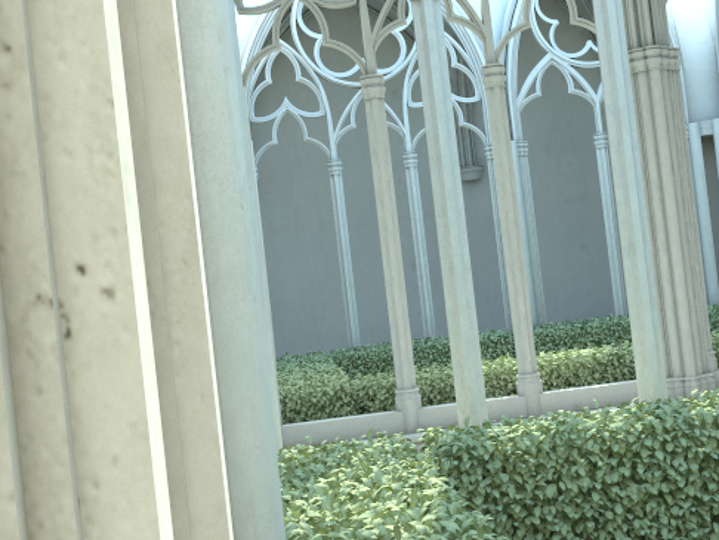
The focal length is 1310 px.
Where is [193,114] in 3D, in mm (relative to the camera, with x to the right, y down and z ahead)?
(-522, -490, 4169)

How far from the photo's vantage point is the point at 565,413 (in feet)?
28.0

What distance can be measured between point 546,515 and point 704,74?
16.3 meters

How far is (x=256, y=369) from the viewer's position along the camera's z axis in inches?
166

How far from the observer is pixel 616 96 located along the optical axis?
355 inches

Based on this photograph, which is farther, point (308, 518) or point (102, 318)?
point (308, 518)

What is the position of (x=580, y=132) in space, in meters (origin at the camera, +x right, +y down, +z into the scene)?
(4.53, -2.82, 26.58)

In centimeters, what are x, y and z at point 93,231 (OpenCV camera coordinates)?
(-9, -1, 44)

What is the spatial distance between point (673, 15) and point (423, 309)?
6910 mm

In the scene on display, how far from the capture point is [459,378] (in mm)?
8960

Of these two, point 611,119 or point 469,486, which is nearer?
point 469,486

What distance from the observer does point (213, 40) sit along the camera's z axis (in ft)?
13.8

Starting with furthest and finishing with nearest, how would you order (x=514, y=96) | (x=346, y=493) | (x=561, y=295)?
(x=561, y=295)
(x=514, y=96)
(x=346, y=493)

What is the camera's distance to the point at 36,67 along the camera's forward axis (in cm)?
44

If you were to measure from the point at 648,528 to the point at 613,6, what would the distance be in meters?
3.58

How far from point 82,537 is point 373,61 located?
13.4 meters

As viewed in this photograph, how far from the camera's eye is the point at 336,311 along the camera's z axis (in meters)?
26.2

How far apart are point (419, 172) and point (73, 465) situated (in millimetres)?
26017

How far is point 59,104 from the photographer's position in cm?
44

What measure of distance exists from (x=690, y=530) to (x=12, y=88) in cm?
814

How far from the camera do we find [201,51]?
4.18 m

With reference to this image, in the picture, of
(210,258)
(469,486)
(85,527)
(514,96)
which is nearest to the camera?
(85,527)

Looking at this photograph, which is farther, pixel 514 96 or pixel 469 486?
pixel 514 96
